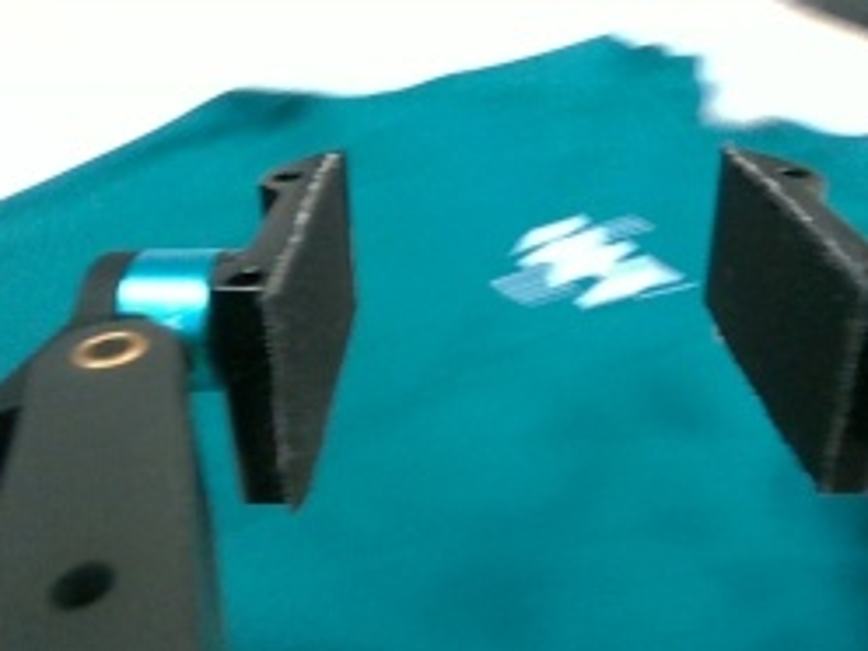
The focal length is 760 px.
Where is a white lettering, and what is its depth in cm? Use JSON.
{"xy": [596, 264], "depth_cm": 31.0}
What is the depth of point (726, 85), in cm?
42.4
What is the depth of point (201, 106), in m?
0.386
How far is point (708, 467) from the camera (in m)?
0.238
